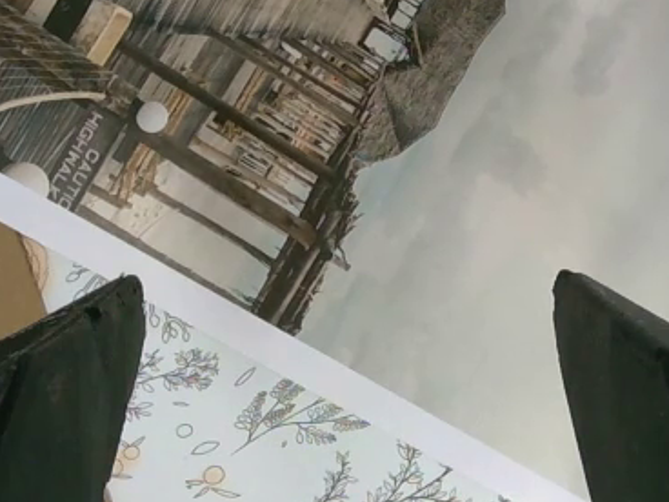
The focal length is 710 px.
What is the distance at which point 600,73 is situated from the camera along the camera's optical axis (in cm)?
29.4

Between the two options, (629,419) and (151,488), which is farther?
(151,488)

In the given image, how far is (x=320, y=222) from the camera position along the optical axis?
0.29 metres

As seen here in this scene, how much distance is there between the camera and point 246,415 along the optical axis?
299mm

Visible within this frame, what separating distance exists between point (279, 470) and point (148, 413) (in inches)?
2.32

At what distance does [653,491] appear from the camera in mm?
102

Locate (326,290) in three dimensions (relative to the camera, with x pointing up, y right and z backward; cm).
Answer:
(-1.6, -0.3, -29.5)

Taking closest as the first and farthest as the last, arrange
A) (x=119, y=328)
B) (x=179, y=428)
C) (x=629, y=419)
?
(x=629, y=419) → (x=119, y=328) → (x=179, y=428)

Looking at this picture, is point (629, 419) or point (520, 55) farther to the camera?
point (520, 55)

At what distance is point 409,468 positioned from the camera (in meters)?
0.31

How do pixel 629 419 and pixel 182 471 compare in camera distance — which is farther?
pixel 182 471

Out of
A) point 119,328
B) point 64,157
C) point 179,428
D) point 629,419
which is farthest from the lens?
point 179,428

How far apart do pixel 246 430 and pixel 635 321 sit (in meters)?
0.21

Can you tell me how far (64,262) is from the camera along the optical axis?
283 millimetres

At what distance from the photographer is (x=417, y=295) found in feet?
0.98

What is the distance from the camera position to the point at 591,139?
0.977 ft

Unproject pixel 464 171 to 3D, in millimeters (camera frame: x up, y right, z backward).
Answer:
(33, 54, -294)

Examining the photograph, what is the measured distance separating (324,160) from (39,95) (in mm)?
113

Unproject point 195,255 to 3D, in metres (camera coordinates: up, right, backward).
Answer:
(-0.001, -0.056, -0.288)

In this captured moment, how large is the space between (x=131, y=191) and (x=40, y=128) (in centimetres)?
4.2

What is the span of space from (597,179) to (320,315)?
131 millimetres

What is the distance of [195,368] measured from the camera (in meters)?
0.29

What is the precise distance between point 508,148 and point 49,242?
0.618ft
